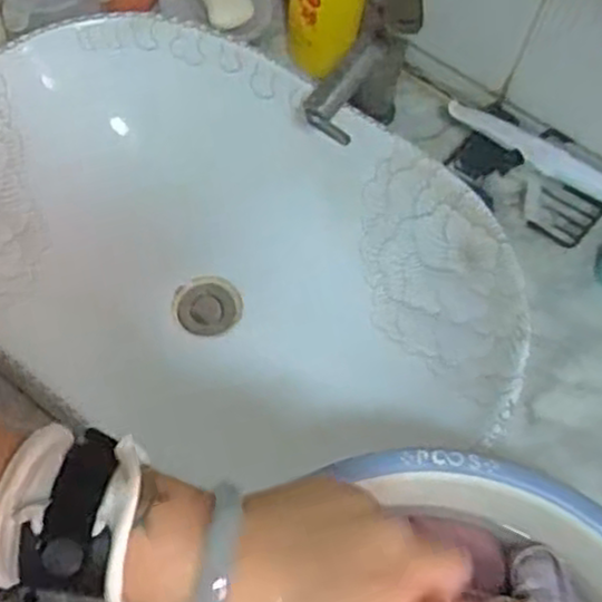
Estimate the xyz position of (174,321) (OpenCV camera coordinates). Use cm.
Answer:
(-13.3, 2.2, 86.1)

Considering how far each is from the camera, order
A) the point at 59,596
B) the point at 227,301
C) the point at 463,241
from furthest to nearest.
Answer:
the point at 227,301 > the point at 463,241 > the point at 59,596

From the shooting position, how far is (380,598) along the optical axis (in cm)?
32.1

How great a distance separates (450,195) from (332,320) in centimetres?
16.2

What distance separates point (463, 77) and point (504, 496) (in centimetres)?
44.6

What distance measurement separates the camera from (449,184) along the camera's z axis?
784 millimetres

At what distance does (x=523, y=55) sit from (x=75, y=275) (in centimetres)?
46.3

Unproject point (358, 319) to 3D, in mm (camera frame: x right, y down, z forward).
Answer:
(55, 20, 837)

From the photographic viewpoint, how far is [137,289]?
84.1cm

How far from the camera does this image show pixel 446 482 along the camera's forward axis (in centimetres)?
56.7

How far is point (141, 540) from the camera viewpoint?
1.017ft

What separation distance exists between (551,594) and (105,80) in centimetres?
62.8

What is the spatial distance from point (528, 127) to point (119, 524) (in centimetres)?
65.5

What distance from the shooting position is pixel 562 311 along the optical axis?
78.8 cm

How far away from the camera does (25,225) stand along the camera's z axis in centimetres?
81.6

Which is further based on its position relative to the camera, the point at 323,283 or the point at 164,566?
the point at 323,283

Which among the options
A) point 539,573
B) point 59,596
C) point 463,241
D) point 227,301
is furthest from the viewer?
point 227,301

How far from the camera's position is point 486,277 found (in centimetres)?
76.1

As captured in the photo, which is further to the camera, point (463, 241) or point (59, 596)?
point (463, 241)

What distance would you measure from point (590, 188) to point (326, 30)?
0.943 ft

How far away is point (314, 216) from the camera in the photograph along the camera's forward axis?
0.842 metres

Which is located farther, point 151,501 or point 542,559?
point 542,559

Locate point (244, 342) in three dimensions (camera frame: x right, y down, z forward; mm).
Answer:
(-59, 44, 857)
